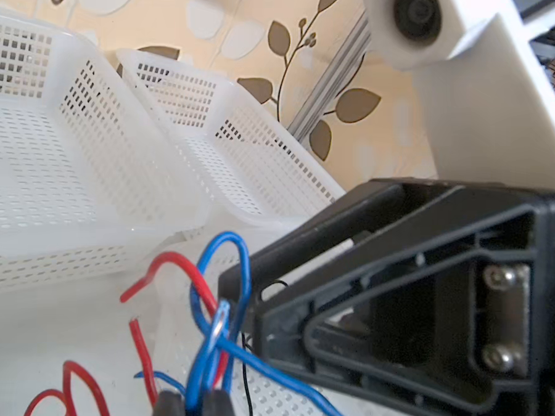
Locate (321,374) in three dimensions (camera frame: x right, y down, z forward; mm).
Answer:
(10, 41, 118)

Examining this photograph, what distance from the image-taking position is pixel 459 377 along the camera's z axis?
133mm

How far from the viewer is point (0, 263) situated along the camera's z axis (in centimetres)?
26.2

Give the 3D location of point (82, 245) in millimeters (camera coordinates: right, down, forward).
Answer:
(-135, 25, 266)

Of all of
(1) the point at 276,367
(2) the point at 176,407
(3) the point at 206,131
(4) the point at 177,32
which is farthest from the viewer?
(3) the point at 206,131

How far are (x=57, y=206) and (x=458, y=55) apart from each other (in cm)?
39.6

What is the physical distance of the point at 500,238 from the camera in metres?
0.127

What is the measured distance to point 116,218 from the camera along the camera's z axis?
44.1 centimetres

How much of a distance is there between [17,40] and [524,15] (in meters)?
0.521

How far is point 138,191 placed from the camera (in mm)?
431

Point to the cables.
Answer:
[205, 355]

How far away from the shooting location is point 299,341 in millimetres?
116

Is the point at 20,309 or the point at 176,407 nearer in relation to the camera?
the point at 176,407

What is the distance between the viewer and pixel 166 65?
24.61 inches

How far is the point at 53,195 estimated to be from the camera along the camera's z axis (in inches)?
16.34

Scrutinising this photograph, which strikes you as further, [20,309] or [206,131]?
[206,131]

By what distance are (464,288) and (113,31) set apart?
57.0 centimetres

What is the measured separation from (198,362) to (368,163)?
0.838 m
